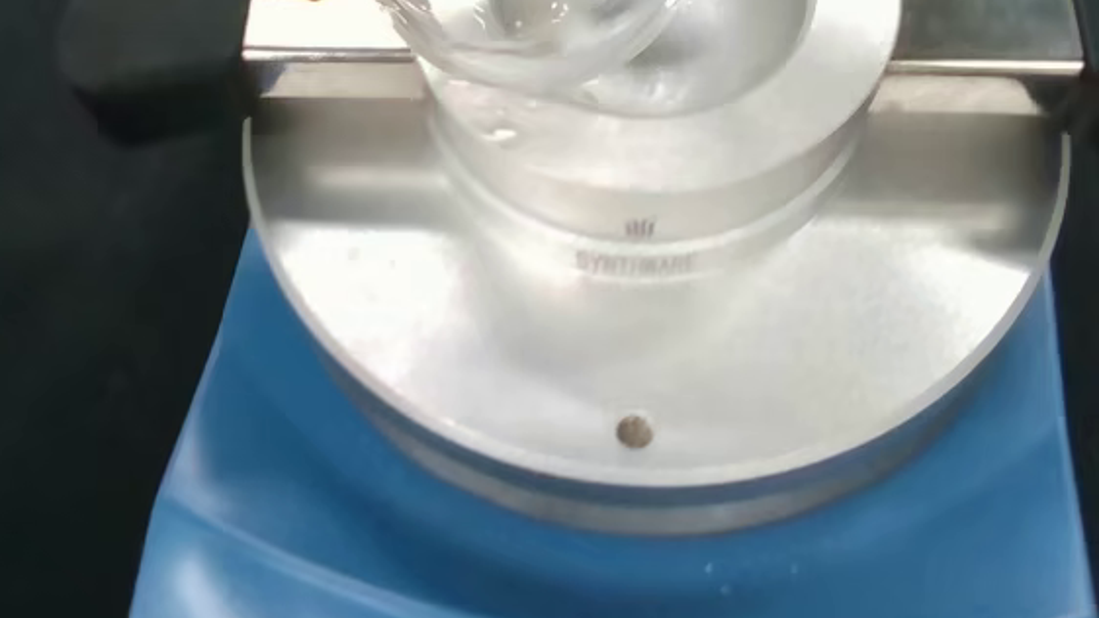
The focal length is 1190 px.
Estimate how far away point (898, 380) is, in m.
0.183
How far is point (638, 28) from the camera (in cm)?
17.3
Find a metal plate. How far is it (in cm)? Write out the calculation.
Pixel: (789, 374)
Opposite edges: (309, 324), (1030, 294)
Apparent size = √((1030 − 309)² + (324 − 294)²) = 722 px
Real size ≈ 11.4 cm
Depth = focal length × real size / apparent size = 1190 × 11.4 / 722 = 18.8 cm
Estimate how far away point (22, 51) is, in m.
0.342
